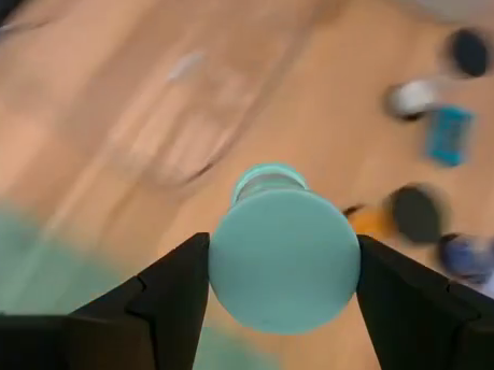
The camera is 323 millimeters above the work surface.
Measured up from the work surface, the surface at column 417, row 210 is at 98 millimeters.
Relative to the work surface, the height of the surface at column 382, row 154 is 0 millimeters.
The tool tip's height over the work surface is 215 millimeters.
